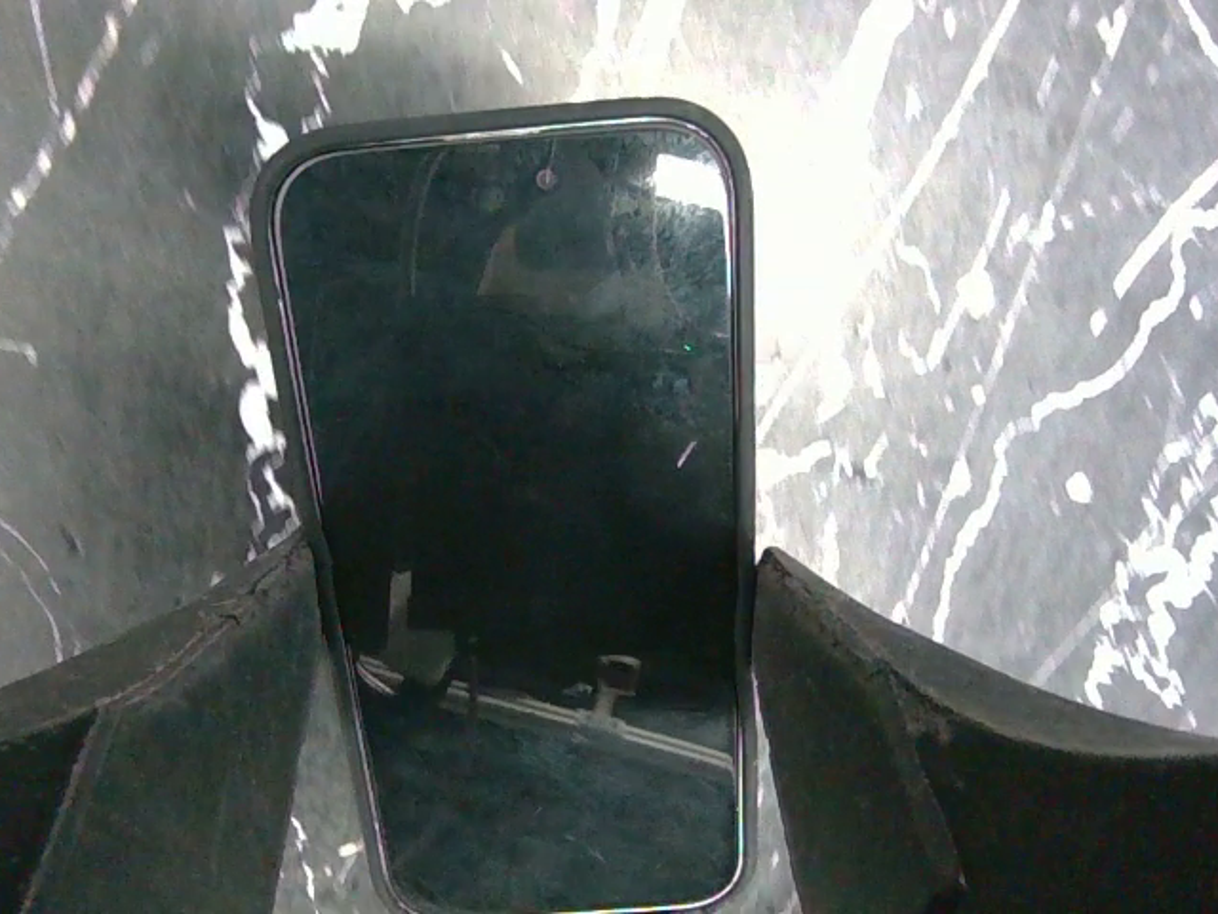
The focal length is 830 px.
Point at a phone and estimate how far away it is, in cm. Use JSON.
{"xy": [507, 248], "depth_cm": 12.0}
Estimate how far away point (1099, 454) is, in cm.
16.3
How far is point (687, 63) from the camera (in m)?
0.13
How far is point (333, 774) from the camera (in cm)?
16.5
